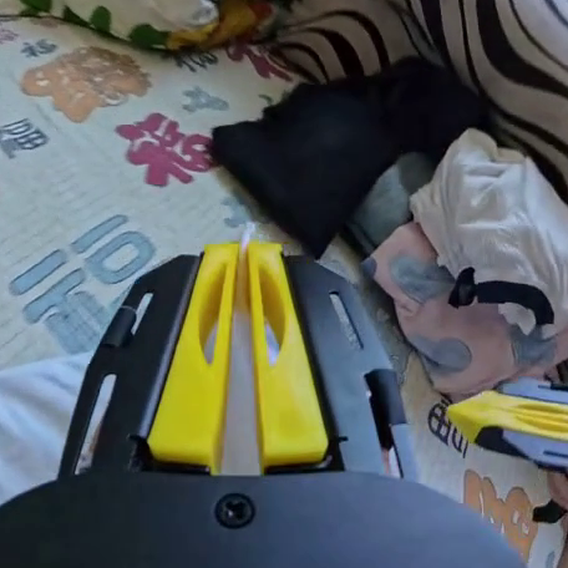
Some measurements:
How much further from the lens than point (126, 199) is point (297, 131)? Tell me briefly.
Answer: About 11.4 centimeters further away.
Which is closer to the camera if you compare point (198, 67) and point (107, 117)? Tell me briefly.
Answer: Point (107, 117) is closest.
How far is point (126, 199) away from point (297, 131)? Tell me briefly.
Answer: 26.9 centimeters or so.
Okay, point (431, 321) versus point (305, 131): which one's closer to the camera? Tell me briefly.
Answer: Going with point (431, 321).
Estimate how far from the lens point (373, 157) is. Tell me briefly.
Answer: The camera is 45.0 centimeters from point (373, 157).
